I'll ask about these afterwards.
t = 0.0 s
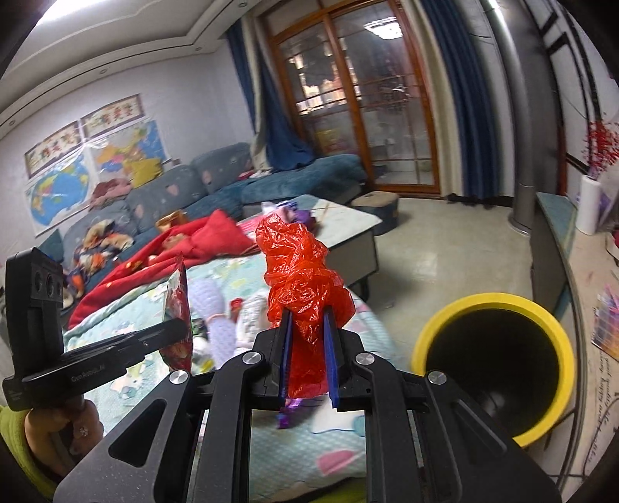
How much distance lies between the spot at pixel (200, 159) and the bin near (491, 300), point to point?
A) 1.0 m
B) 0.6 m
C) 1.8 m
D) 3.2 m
D)
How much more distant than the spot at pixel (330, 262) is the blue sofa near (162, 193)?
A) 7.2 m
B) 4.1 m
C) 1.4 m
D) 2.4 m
C)
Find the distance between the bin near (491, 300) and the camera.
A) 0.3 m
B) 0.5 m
A)
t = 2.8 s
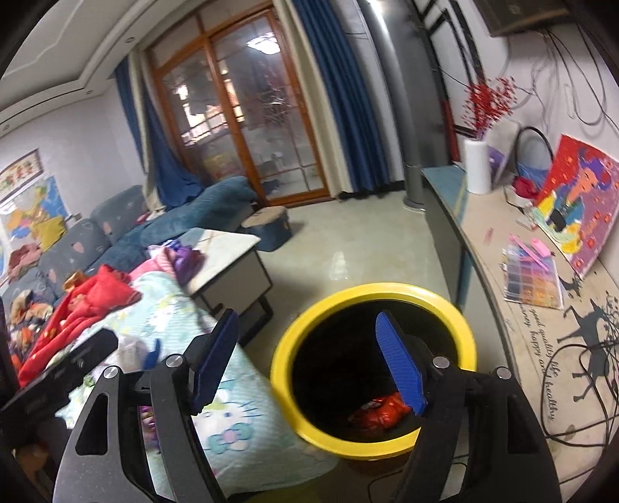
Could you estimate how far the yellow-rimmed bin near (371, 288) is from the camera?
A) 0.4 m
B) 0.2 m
A)
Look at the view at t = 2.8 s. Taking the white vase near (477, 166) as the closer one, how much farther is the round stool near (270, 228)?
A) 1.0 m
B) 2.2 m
A)
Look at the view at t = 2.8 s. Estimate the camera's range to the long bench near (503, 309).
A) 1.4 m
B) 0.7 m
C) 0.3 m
C)
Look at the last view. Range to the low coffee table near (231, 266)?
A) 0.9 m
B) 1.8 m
A)
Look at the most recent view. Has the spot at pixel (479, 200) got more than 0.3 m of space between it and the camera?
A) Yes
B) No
A)
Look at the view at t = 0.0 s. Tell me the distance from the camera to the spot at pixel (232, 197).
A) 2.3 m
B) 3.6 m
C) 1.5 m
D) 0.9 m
A)
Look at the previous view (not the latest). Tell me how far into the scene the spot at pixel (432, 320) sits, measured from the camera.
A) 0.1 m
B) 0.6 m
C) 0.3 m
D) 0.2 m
C)
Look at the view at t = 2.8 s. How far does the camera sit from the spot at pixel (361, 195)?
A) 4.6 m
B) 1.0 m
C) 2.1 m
C)
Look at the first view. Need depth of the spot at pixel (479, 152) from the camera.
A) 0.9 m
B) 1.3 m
B)
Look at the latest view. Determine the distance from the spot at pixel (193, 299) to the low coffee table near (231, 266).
0.2 m
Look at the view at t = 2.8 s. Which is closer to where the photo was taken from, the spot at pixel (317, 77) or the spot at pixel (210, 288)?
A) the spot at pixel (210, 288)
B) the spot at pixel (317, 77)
A)
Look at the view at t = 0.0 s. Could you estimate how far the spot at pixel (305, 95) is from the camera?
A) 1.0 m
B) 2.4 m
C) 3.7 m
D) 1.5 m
B)
